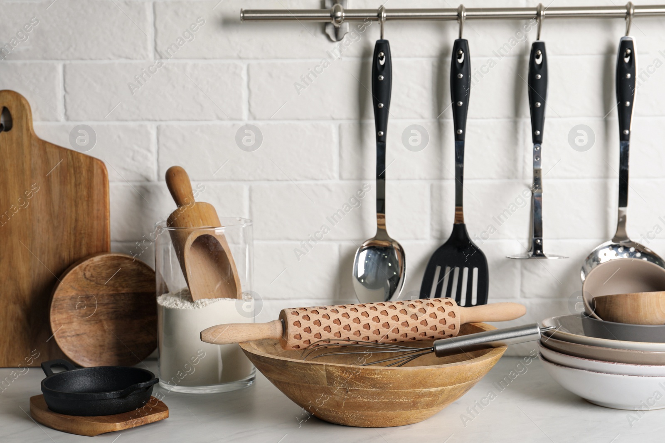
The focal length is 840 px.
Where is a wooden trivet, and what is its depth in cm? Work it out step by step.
Location: (96, 422)
Endpoints: (33, 418), (167, 416)
Apparent size = sqrt((167 - 33)^2 + (418 - 416)^2) = 134 px
True size ≈ 14.5 cm
Depth = focal length * true size / apparent size = 840 * 14.5 / 134 = 90.9 cm
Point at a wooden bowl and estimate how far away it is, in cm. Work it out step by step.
Location: (372, 383)
Endpoints: (270, 380), (497, 361)
Apparent size = sqrt((497 - 270)^2 + (380 - 361)^2) = 228 px
True size ≈ 23.6 cm
Depth = focal length * true size / apparent size = 840 * 23.6 / 228 = 86.9 cm
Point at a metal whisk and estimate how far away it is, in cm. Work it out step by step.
Location: (436, 346)
Endpoints: (302, 356), (554, 326)
Apparent size = sqrt((554 - 302)^2 + (356 - 326)^2) = 254 px
True size ≈ 27.5 cm
Depth = focal length * true size / apparent size = 840 * 27.5 / 254 = 90.9 cm
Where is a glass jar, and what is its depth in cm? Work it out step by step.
Location: (203, 312)
Endpoints: (199, 392), (205, 228)
Apparent size = sqrt((205 - 199)^2 + (392 - 228)^2) = 164 px
True size ≈ 20.2 cm
Depth = focal length * true size / apparent size = 840 * 20.2 / 164 = 103.5 cm
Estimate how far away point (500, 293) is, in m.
1.174
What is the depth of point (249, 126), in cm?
115.8
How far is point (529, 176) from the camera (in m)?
1.153
